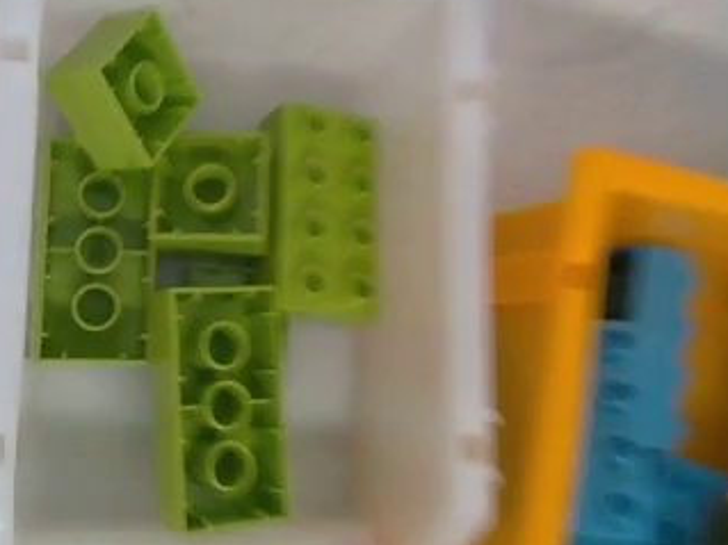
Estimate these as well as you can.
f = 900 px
**Question:** In the real world, how wide is the green brick near <126, 94>?
**Answer:** roughly 3.7 cm

**Question:** distance camera the green brick near <126, 94>
**Answer:** roughly 23.4 cm

